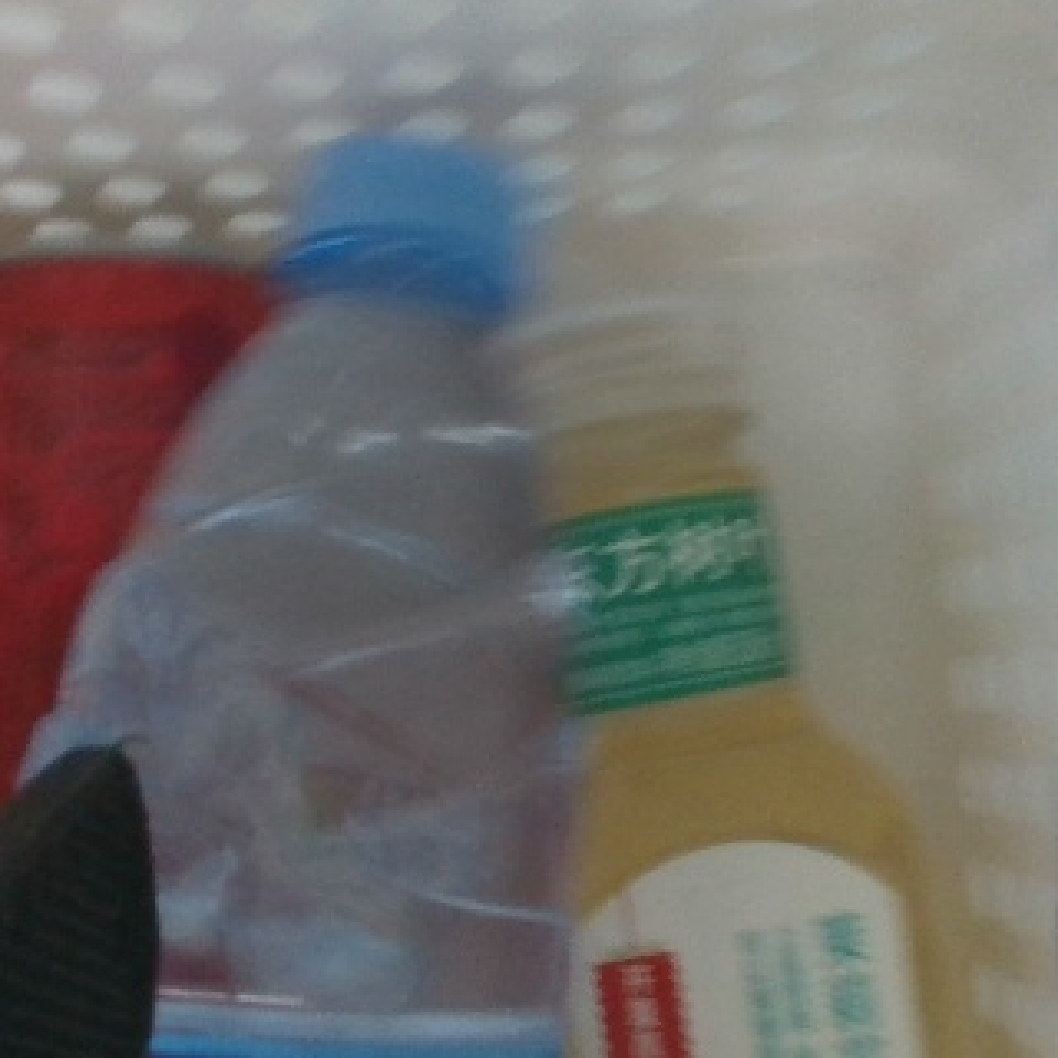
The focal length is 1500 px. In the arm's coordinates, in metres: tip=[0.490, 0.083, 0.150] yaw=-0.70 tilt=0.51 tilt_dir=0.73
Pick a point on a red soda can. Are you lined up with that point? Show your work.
Red soda can: pixel (44, 537)
Where the gripper would land: (557, 794)
Error right in the image ≈ -0.070 m
Error up in the image ≈ 0.037 m
Image right, in the arm's axes = (cos(yaw), sin(yaw)) = (cos(-0.70), sin(-0.70)) = (0.765, -0.644)
Image up, in the arm's axes = (-sin(yaw), cos(yaw)) = (0.644, 0.765)
Move = error right × image right + error up × image up = -0.070 × (0.765, -0.644) + 0.037 × (0.644, 0.765) = (-0.030, 0.073) m
Goal = tip + move = (0.490, 0.083) + (-0.030, 0.073) = (0.460, 0.156) m
Length of the move = √((-0.030)² + 0.073²) = 0.079 m
Lined up (within 0.02 m)? 0.079 ≥ 0.02, so no
